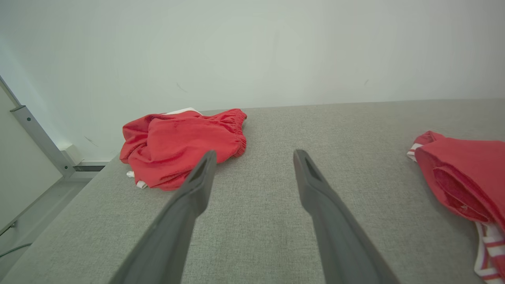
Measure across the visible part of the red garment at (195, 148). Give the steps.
Actual size ~ 19.7 cm
Edge pixels: (120, 155), (246, 145)
Size in pixels = sqrt((246 - 120)**2 + (155 - 145)**2) = 126 px
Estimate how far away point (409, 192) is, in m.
0.217
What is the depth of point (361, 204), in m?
0.213
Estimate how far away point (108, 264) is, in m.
0.194
